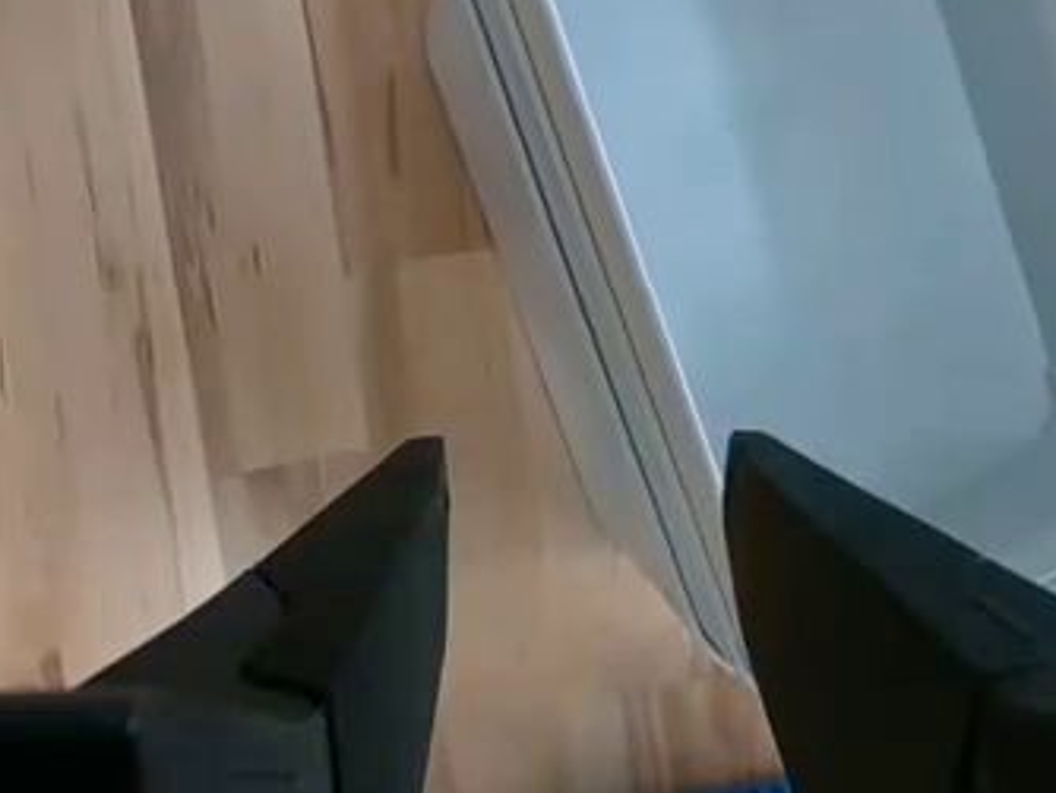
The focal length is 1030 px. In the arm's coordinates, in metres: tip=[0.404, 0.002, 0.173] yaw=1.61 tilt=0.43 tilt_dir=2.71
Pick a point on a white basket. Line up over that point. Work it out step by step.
White basket: pixel (792, 58)
Going straight down, the gripper lands at: (397, 382)
Gap right in the picture ~ 0.119 m
Gap up in the picture ~ 0.097 m
Picture right, in the arm's axes = (cos(yaw), sin(yaw)) = (cos(1.61), sin(1.61)) = (-0.039, 0.999)
Picture up, in the arm's axes = (-sin(yaw), cos(yaw)) = (-0.999, -0.039)
Move = gap right * picture right + gap up * picture up = 0.119 * (-0.039, 0.999) + 0.097 * (-0.999, -0.039) = (-0.102, 0.115) m
New position = tip + move = (0.404, 0.002) + (-0.102, 0.115) = (0.302, 0.117) m
Distance to move = sqrt((-0.102)**2 + 0.115**2) = 0.154 m
Already lined up (within 0.02 m)? 0.154 >= 0.02, so no
